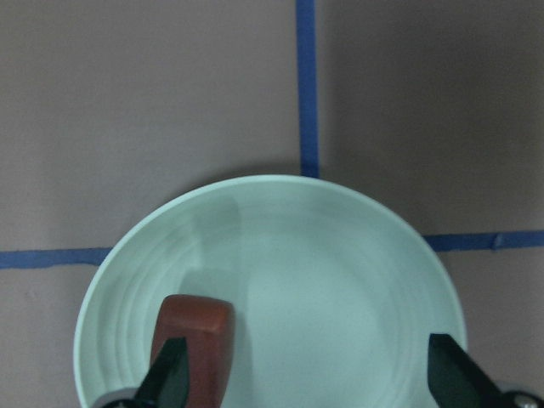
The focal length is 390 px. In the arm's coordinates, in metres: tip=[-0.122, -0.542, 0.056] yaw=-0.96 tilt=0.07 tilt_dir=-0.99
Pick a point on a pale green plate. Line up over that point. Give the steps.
Pale green plate: pixel (338, 292)
Where the gripper would land: (290, 297)
Error right in the image ≈ 0.027 m
Error up in the image ≈ 0.002 m
Image right, in the arm's axes = (cos(yaw), sin(yaw)) = (cos(-0.96), sin(-0.96)) = (0.574, -0.819)
Image up, in the arm's axes = (-sin(yaw), cos(yaw)) = (0.819, 0.574)
Move = error right · image right + error up · image up = 0.027 · (0.574, -0.819) + 0.002 · (0.819, 0.574) = (0.017, -0.021) m
Goal = tip + move = (-0.122, -0.542) + (0.017, -0.021) = (-0.105, -0.563) m
Distance to move = √(0.017² + (-0.021)²) = 0.027 m
Lined up to begin with (within 0.02 m)? 0.027 ≥ 0.02, so no
